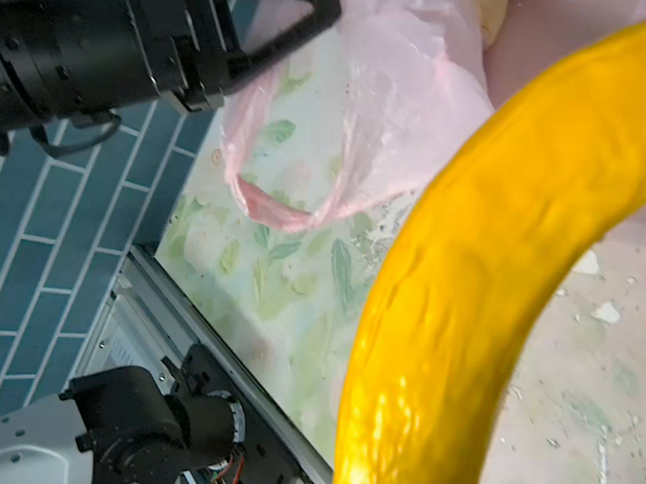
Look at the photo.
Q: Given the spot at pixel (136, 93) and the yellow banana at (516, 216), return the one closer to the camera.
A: I'd say the yellow banana at (516, 216).
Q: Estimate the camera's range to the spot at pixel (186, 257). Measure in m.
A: Roughly 0.624 meters.
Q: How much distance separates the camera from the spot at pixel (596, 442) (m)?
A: Roughly 0.282 meters from the viewpoint.
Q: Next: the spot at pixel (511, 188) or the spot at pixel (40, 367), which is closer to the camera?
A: It looks like the spot at pixel (511, 188) is nearer.
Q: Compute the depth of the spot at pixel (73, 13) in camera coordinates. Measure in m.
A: Maybe 0.229 meters.
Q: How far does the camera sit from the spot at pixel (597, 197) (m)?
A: 0.059 meters or so.
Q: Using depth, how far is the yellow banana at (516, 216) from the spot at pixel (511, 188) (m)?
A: Looks like 0.004 meters.
